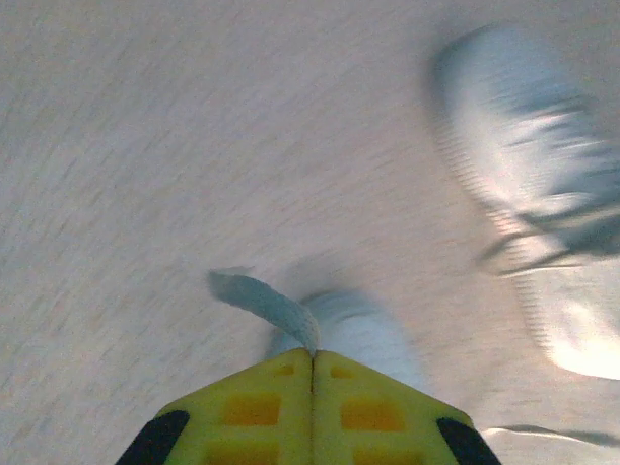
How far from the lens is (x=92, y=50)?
0.260 metres

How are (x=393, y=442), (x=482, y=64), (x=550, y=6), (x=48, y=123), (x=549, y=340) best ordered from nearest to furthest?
(x=393, y=442), (x=48, y=123), (x=482, y=64), (x=549, y=340), (x=550, y=6)

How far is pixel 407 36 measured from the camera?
32.2 cm

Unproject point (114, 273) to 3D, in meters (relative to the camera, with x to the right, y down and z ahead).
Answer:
(-0.124, 0.026, 0.248)

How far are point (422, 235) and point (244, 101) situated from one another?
16.6 centimetres

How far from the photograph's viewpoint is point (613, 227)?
23.3 centimetres

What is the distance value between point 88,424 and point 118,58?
0.235m

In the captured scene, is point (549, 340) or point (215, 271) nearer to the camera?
point (215, 271)

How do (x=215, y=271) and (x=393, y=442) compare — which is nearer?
(x=393, y=442)

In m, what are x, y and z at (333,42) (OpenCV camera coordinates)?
(0.018, -0.148, 0.305)

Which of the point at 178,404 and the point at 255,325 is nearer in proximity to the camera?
the point at 178,404

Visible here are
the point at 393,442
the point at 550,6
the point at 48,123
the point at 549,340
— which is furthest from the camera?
the point at 550,6

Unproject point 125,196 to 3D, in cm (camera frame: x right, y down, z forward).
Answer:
(-12.0, -2.3, 25.5)

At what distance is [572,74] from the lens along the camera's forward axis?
0.361 m

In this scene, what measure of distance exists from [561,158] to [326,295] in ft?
0.585

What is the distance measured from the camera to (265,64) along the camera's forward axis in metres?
0.289

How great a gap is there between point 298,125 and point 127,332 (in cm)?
18.2

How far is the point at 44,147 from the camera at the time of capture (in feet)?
0.808

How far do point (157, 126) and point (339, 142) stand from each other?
0.129 m

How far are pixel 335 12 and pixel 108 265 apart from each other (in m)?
0.251

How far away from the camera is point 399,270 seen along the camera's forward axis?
295 millimetres

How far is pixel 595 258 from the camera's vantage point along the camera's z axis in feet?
0.793

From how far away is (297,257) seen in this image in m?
0.278
